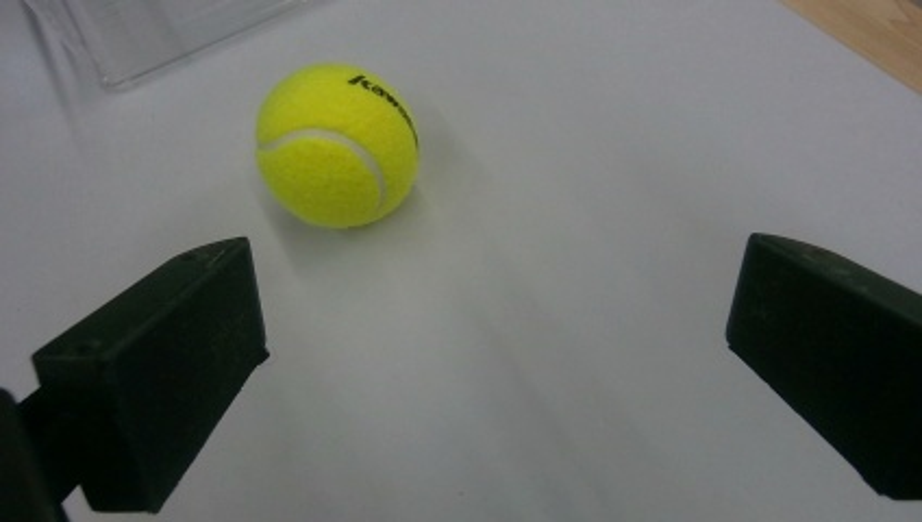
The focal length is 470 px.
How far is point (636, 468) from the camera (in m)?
0.172
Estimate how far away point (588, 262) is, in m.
0.209
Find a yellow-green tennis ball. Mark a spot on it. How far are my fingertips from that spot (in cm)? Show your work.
Where the fingertips would meet: at (497, 297), depth ≈ 11.2 cm
Yellow-green tennis ball: at (338, 142), depth ≈ 16.8 cm
Forward = object depth - fingertip depth = 16.8 - 11.2 = 5.6 cm
Right of the fingertips ≈ -5.2 cm
Down from the fingertips ≈ -5.1 cm
Distance = sqrt(forward^2 + right^2 + down^2) = sqrt(5.6^2 + (-5.2)^2 + (-5.1)^2) = 9.2 cm
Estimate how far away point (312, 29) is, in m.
0.280
